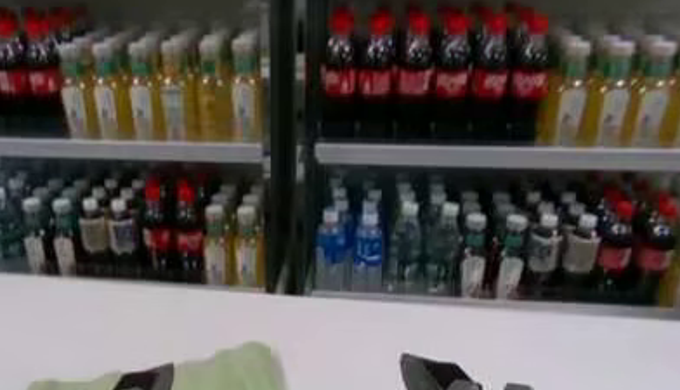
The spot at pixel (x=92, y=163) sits 1.443 m from the camera.
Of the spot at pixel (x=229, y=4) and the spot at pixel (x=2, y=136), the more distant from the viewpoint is the spot at pixel (x=229, y=4).
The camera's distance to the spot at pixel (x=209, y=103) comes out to 1.181 m.
